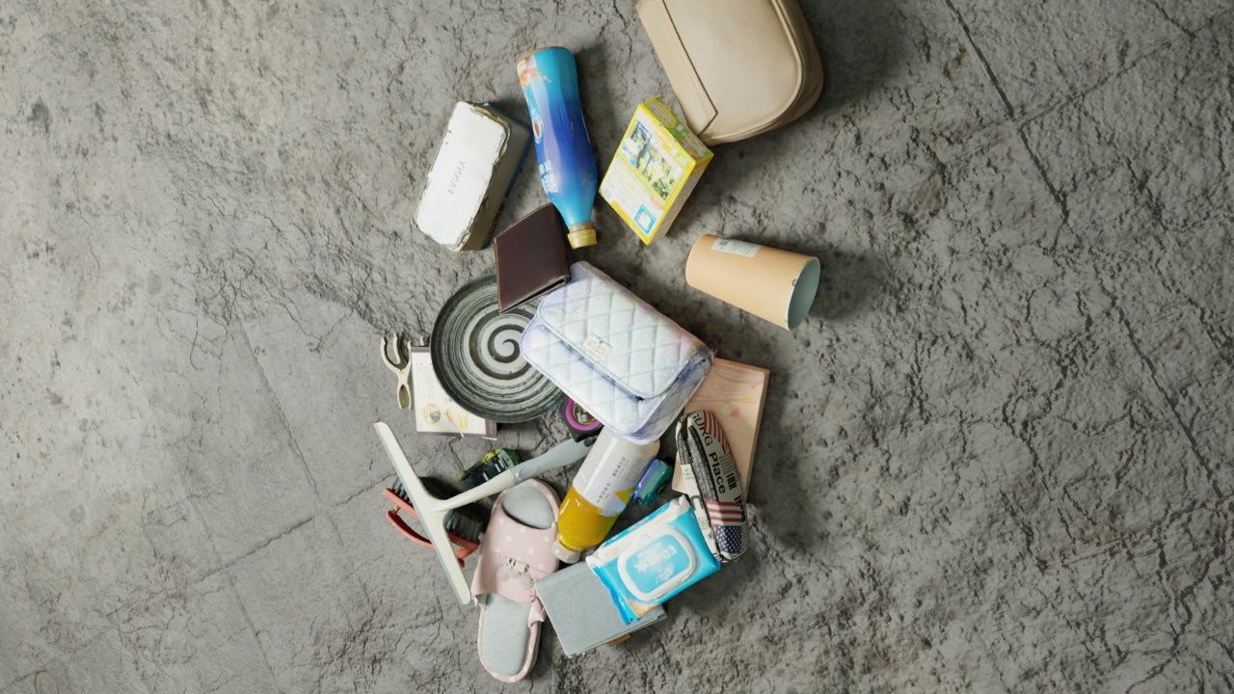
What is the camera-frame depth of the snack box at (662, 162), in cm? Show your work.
Edges: (682, 121), (622, 219)
Real size across the view ≈ 12.1 cm
Size in pixels = √((682 − 622)² + (219 − 121)²) = 115 px
Focal length ≈ 880 px
Depth = focal length × real size / size in pixels = 880 × 12.1 / 115 = 92.6 cm
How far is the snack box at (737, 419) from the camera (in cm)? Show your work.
Edges: (716, 357), (691, 492)
Real size across the view ≈ 15.2 cm
Size in pixels = √((716 − 691)² + (492 − 357)²) = 137 px
Depth = focal length × real size / size in pixels = 880 × 15.2 / 137 = 97.6 cm
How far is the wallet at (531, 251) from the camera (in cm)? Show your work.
Edges: (551, 203), (499, 311)
Real size across the view ≈ 13.7 cm
Size in pixels = √((551 − 499)² + (311 − 203)²) = 120 px
Depth = focal length × real size / size in pixels = 880 × 13.7 / 120 = 100.5 cm
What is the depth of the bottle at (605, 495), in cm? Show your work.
Edges: (630, 441), (560, 560)
Real size across the view ≈ 15.9 cm
Size in pixels = √((630 − 560)² + (560 − 441)²) = 138 px
Depth = focal length × real size / size in pixels = 880 × 15.9 / 138 = 101.4 cm
